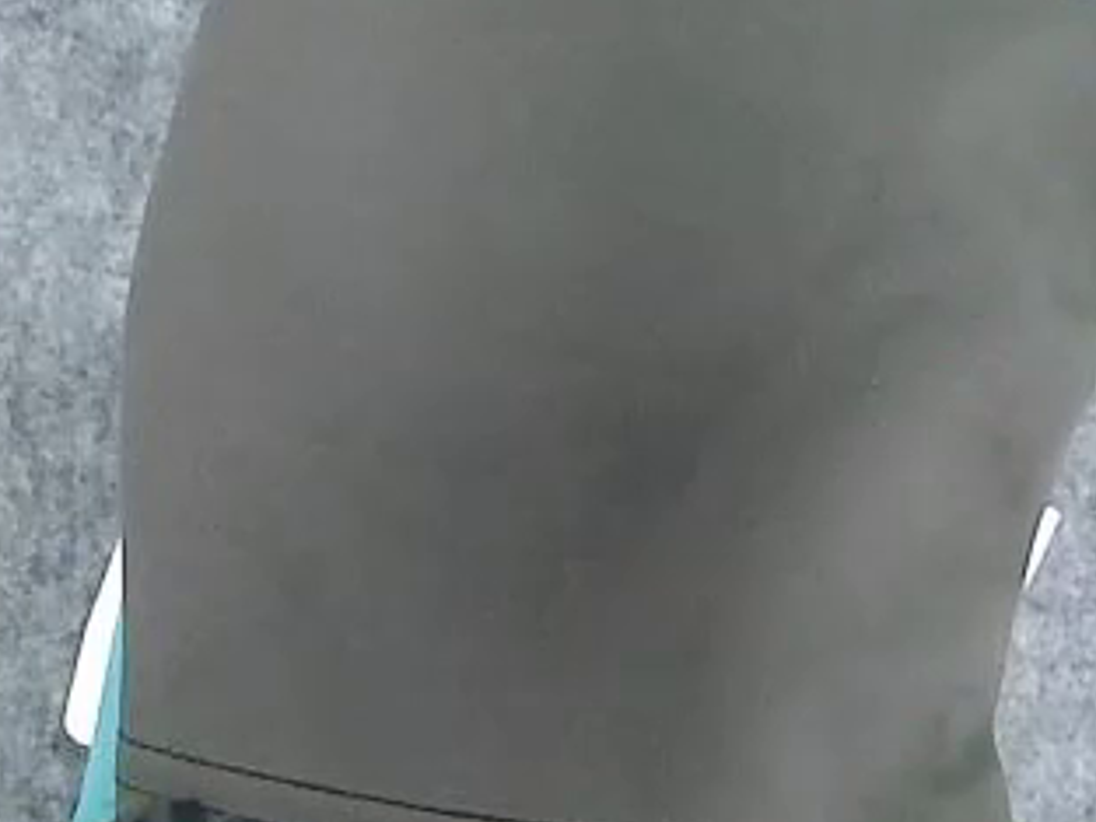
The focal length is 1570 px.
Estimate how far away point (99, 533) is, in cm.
29.3
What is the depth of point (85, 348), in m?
0.294
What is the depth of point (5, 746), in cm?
28.8
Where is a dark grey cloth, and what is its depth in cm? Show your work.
Pixel: (628, 271)
Edges: (131, 328), (1034, 509)
Size in the image = √((1034 - 131)² + (509 - 328)²) = 921 px
Physical size ≈ 14.4 cm
Distance = focal length × physical size / size in the image = 1570 × 14.4 / 921 = 24.5 cm
